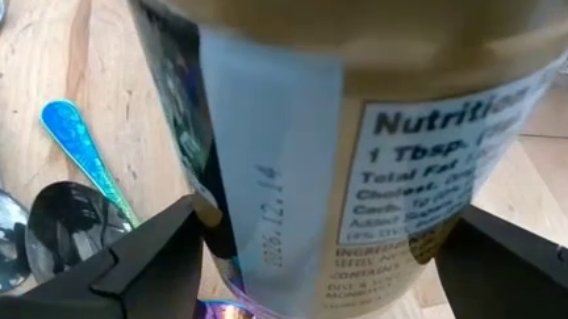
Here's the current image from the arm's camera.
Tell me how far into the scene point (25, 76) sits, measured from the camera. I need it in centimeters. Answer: Looks like 22.2 cm.
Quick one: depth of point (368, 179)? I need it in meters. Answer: The camera is 0.060 m from point (368, 179).
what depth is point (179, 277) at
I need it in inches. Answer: Estimated at 3.3 in.
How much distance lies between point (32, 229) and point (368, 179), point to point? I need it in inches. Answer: Close to 5.9 in.
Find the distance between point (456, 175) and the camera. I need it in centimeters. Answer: 6.3 cm.
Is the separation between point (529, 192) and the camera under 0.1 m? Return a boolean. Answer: False
